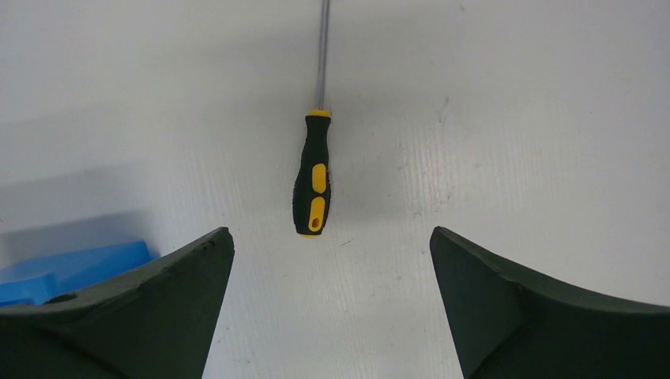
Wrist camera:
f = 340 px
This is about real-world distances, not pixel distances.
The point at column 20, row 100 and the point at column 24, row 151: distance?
~4.5 centimetres.

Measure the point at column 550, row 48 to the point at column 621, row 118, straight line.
~8.0 centimetres.

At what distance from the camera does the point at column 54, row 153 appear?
~30.4 centimetres.

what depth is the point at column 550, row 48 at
~26.0 centimetres.

